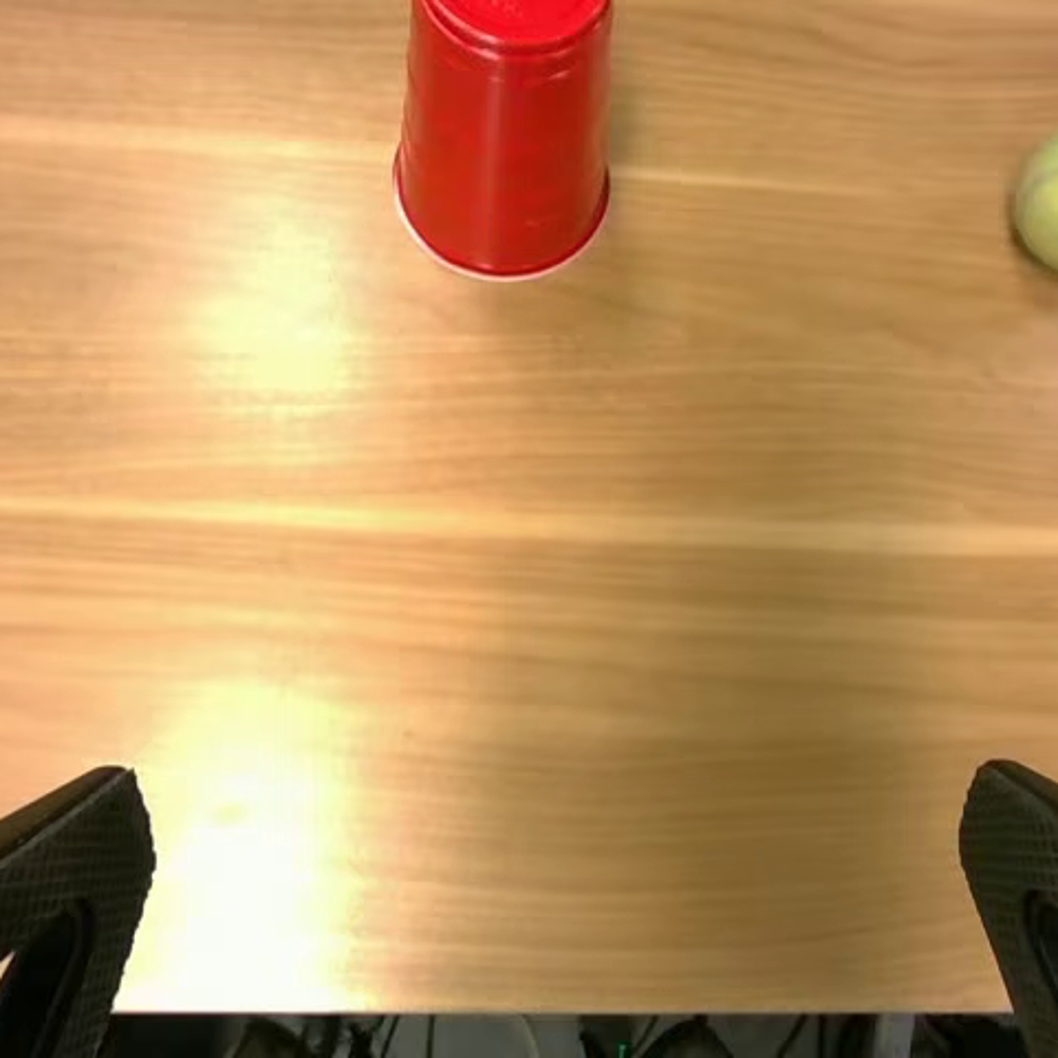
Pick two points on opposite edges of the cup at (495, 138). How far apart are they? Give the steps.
Real span ~ 7.8 cm
Endpoints: (402, 137), (607, 140)
Span in the image = sqrt((607 - 402)**2 + (140 - 137)**2) = 205 px
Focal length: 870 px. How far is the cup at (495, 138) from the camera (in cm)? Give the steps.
Depth = focal length * real span / span in the image = 870 * 7.8 / 205 = 33.1 cm
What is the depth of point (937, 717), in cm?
34.1
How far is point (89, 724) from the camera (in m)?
0.312
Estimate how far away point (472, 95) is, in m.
0.281
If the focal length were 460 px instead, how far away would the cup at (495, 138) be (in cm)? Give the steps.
Depth = focal length * real span / span in the image = 460 * 7.8 / 205 = 17.5 cm
